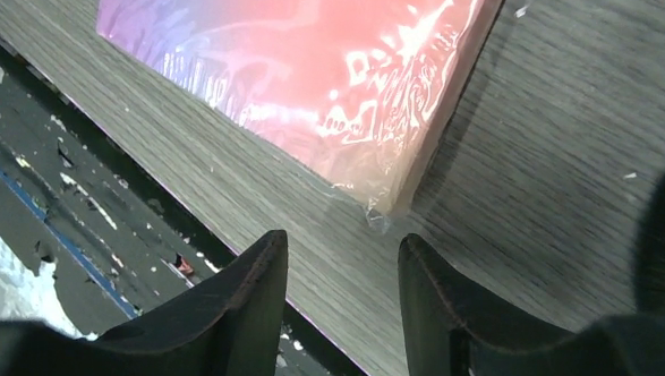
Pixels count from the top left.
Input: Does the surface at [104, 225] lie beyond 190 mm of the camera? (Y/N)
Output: Y
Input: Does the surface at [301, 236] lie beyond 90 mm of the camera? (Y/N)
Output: Y
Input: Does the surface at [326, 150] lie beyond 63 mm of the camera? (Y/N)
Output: Y
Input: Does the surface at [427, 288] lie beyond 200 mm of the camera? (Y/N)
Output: N
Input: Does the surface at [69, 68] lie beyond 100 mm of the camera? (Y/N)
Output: Y
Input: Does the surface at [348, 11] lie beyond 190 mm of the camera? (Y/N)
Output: N
